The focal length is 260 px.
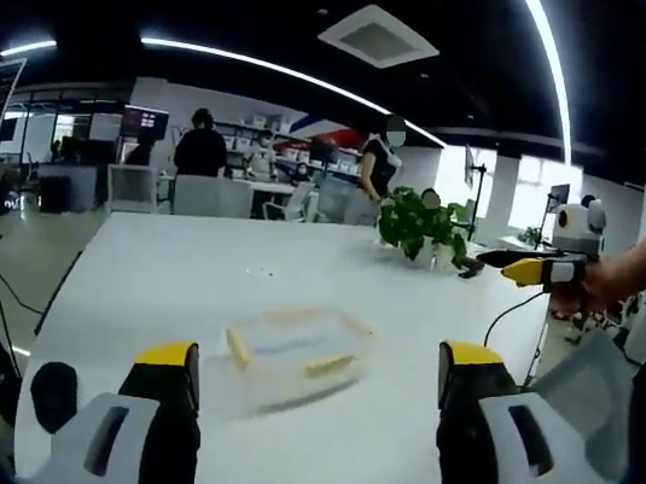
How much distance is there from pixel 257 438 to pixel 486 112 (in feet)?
16.317

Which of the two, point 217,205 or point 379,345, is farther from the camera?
point 217,205

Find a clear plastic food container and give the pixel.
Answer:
[302,349]

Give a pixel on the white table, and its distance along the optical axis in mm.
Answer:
(193, 284), 495 mm

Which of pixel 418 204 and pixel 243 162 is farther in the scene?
pixel 243 162

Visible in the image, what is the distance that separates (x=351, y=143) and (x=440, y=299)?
588.8cm

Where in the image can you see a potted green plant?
(424, 223)

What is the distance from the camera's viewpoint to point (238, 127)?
4969 mm

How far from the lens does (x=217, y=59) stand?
363.1cm

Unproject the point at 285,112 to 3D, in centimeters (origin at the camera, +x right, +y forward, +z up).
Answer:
(-87.6, 528.3, 294.2)

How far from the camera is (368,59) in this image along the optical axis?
2.517 m

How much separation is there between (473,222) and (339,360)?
2490mm

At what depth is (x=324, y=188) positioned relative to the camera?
279.4cm

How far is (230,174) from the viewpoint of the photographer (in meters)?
4.942

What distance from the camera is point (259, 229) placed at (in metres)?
1.053

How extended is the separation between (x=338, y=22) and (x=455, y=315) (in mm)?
2665

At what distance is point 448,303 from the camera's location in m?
0.640

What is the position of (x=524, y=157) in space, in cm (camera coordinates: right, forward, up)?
(443.9, 407.7, 177.8)

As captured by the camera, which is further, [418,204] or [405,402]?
[418,204]

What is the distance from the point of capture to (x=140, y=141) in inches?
70.57
